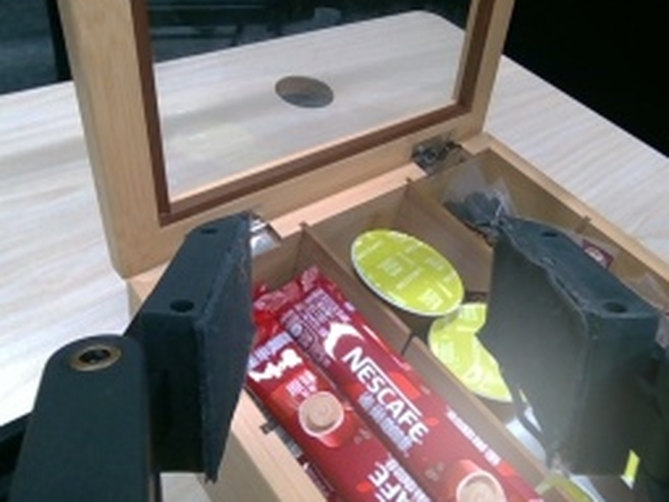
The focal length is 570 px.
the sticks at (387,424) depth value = 19 centimetres
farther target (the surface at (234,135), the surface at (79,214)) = the surface at (79,214)
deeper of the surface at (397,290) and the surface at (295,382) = the surface at (397,290)
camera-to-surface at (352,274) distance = 24 centimetres
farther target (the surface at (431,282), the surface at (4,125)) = the surface at (4,125)
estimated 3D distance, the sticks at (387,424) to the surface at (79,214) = 23 centimetres
